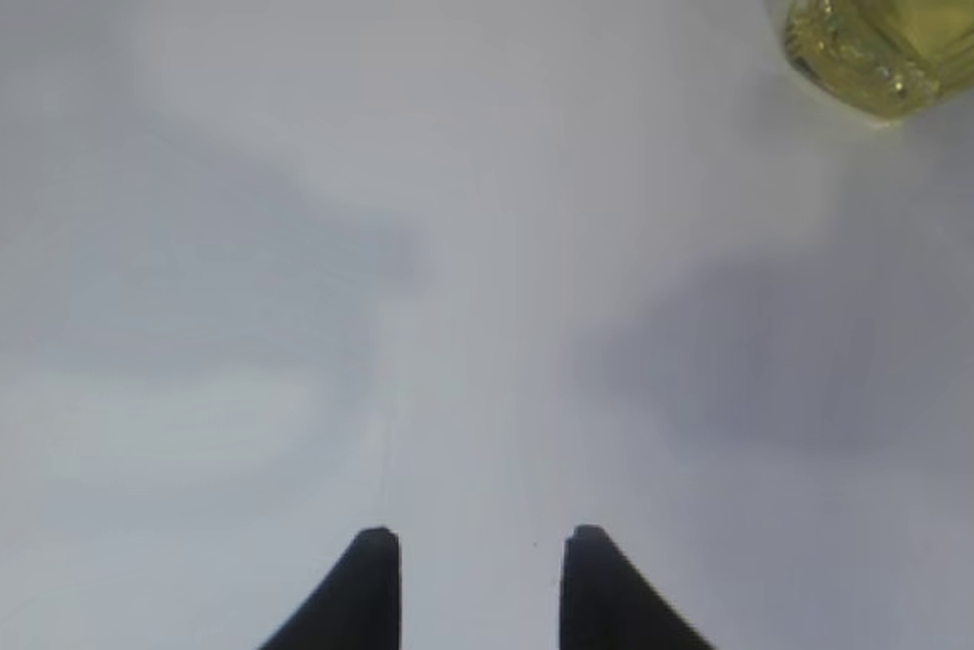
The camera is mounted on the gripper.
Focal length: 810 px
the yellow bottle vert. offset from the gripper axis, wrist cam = up: 7.2 cm
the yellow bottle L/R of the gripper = right
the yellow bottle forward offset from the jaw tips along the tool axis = 19.0 cm
